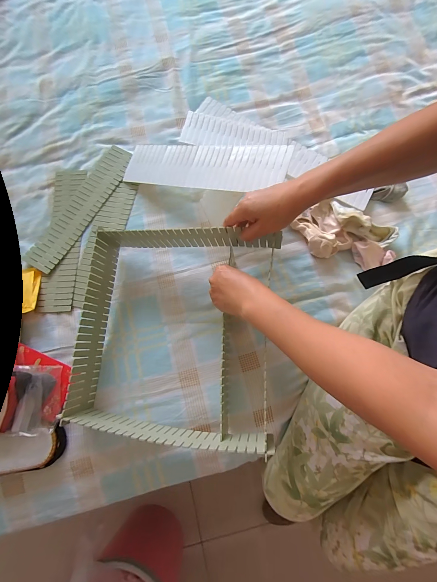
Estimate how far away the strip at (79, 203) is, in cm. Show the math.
Edges: (126, 150), (35, 268)
True size: about 31.6 cm
Apparent size = sqrt((126 - 35)^2 + (268 - 150)^2) = 149 px
Focal length: about 250 px
Distance from the camera = focal length * true size / apparent size = 250 * 31.6 / 149 = 53.0 cm
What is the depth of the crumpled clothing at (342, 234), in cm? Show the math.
Edges: (296, 218), (395, 259)
True size: about 20.9 cm
Apparent size = sqrt((395 - 296)^2 + (259 - 218)^2) = 107 px
Distance from the camera = focal length * true size / apparent size = 250 * 20.9 / 107 = 48.8 cm
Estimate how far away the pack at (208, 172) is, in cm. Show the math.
Edges: (126, 167), (286, 169)
True size: about 30.7 cm
Apparent size = sqrt((286 - 126)^2 + (169 - 167)^2) = 160 px
Distance from the camera = focal length * true size / apparent size = 250 * 30.7 / 160 = 48.0 cm
